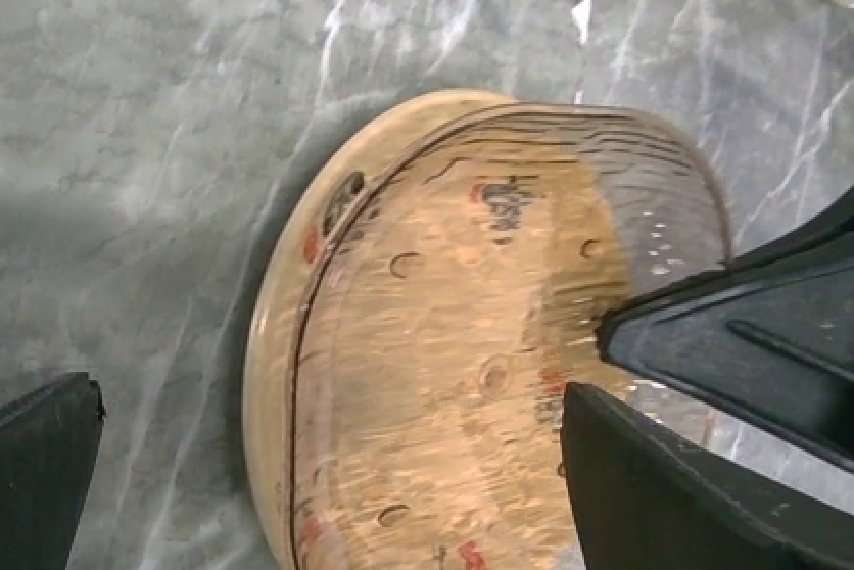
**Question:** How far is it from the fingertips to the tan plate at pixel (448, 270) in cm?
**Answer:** 7.6 cm

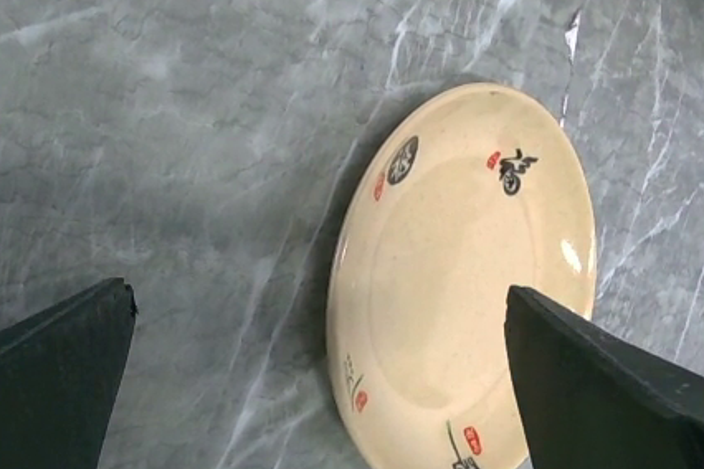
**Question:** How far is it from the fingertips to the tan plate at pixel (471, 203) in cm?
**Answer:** 11.8 cm

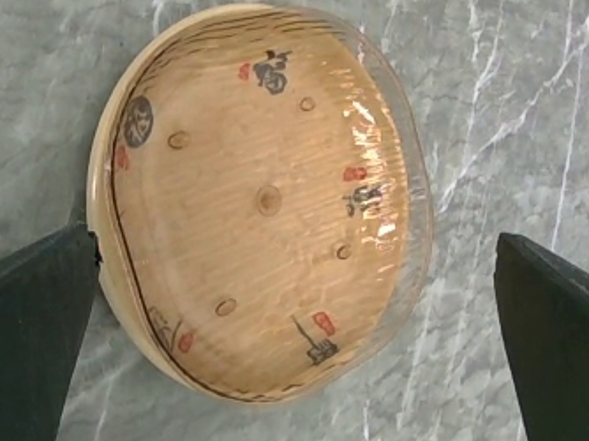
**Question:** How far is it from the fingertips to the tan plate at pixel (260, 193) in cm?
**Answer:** 13.0 cm

